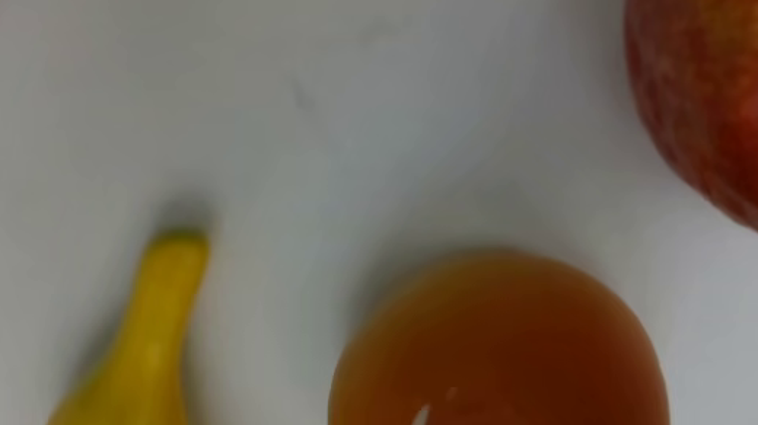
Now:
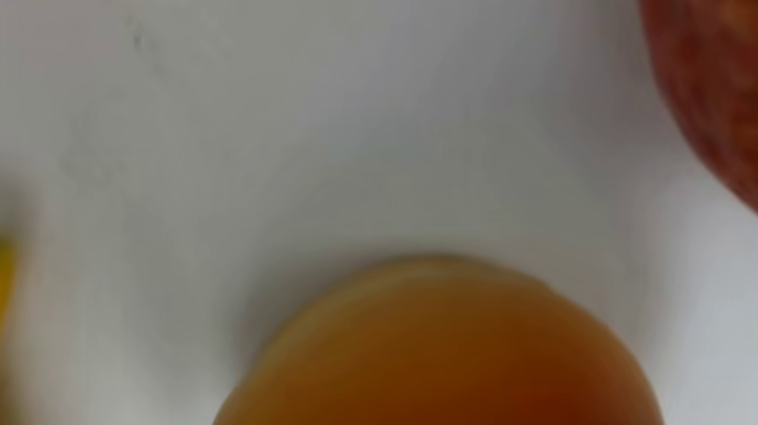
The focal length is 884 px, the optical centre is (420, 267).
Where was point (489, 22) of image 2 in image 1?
[530, 84]
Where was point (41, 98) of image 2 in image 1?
[236, 135]
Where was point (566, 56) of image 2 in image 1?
[583, 106]
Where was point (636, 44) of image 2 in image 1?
[631, 98]
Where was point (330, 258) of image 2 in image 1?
[420, 248]
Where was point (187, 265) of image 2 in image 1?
[321, 252]
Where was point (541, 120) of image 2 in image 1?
[567, 150]
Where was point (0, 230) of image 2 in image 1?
[200, 225]
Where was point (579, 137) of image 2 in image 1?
[594, 163]
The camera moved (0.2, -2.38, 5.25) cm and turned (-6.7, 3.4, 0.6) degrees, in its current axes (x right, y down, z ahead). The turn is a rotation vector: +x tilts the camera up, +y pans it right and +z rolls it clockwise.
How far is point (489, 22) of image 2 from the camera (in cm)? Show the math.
Same point in image 1: (530, 84)
Lens distortion: small
With the camera's turn undone = (530, 84) rotated by (6.7, -3.4, -0.6) degrees = (477, -27)
Parallax in y = -27 - 22 = -49 px
Pixels from centre = -27 - 267 = -294 px
Depth = (focal length * move down - pixels from centre * move ahead) / parallax = (884 * (-2.38) - (-294) * 5.25) / (-49) = (-2103.92 - (-1543.5)) / (-49) = -560.42 / (-49) = 11.4 cm
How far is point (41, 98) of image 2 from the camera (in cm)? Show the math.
Same point in image 1: (236, 135)
Lens distortion: small
With the camera's turn undone = (236, 135) rotated by (6.7, -3.4, -0.6) degrees = (173, 26)
Parallax in x = 173 - 41 = 132 px
Pixels from centre = 173 - 420 = -247 px
Depth = (focal length * move right - pixels from centre * move ahead) / parallax = (884 * 0.2 - (-247) * 5.25) / 132 = (176.8 - (-1296.75)) / 132 = 1473.55 / 132 = 11.2 cm
